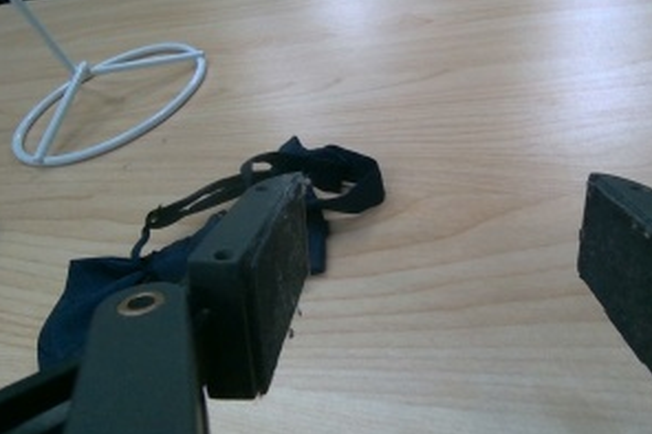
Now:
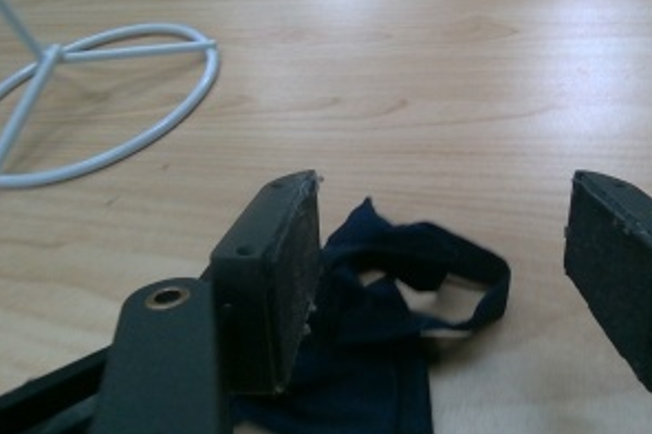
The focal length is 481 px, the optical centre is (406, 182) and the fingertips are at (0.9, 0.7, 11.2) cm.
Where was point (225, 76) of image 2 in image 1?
[211, 76]
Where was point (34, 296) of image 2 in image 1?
[74, 227]
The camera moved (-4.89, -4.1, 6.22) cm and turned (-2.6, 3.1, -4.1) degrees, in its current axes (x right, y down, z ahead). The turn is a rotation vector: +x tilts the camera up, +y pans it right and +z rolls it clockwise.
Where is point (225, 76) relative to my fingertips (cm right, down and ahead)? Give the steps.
In image 1: (211, 76)
Lens distortion: small
Corrected for the turn = (211, 76) rotated by (2.6, -3.1, 4.1) degrees = (187, 35)
Shift in y = 35 - 76 = -41 px
Pixels from centre = 35 - 182 = -147 px
Depth = (focal length × move down - pixels from centre × move ahead) / shift = (481 × (-4.1) - (-147) × 6.22) / (-41) = (-1972.1 - (-914.34)) / (-41) = -1057.76 / (-41) = 25.8 cm
Right of the camera = (x - centre x) × depth / focal length = (225 - 406) × 25.8 / 481 = -9.7 cm
Down from the camera = (y - centre y) × depth / focal length = (76 - 182) × 25.8 / 481 = -5.7 cm
From the fingertips = (right, down, depth) - fingertips = (-9.7, -5.7, 25.8) - (0.9, 0.7, 11.2) = (-10.6, -6.4, 14.6) cm
Between the fingers? no
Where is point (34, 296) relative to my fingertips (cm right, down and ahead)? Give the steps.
In image 1: (74, 227)
Lens distortion: small
Corrected for the turn = (74, 227) rotated by (2.6, -3.1, 4.1) degrees = (33, 181)
Shift in y = 181 - 296 = -115 px
Pixels from centre = 181 - 182 = -1 px
Depth = (focal length × move down - pixels from centre × move ahead) / shift = (481 × (-4.1) - (-1) × 6.22) / (-115) = (-1972.1 - (-6.22)) / (-115) = -1965.88 / (-115) = 17.1 cm
Right of the camera ≈ -13.4 cm
Down from the camera ≈ 4.1 cm
From the fingertips = (right, down, depth) - fingertips = (-13.4, 4.1, 17.1) - (0.9, 0.7, 11.2) = (-14.3, 3.4, 5.9) cm
Between the fingers? no
